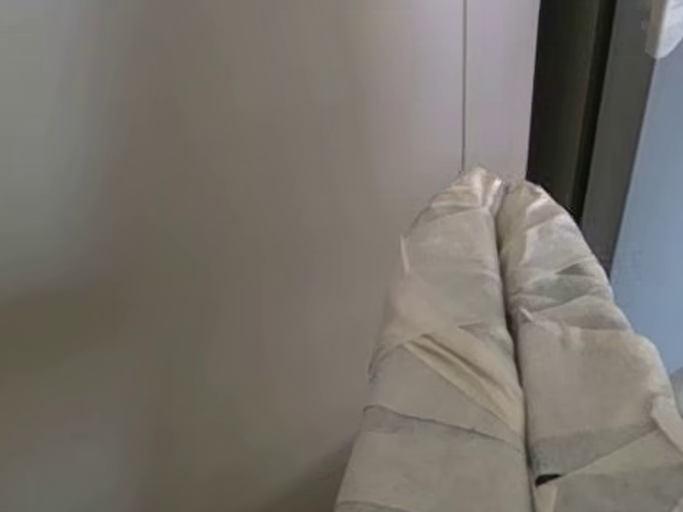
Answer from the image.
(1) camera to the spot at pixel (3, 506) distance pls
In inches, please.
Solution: roughly 28in
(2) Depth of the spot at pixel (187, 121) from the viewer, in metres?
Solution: roughly 0.57m
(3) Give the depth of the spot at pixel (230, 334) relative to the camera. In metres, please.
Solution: roughly 0.74m
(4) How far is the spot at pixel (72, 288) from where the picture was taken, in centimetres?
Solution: roughly 61cm
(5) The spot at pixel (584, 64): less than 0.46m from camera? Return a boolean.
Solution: false
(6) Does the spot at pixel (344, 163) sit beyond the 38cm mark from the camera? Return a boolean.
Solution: true
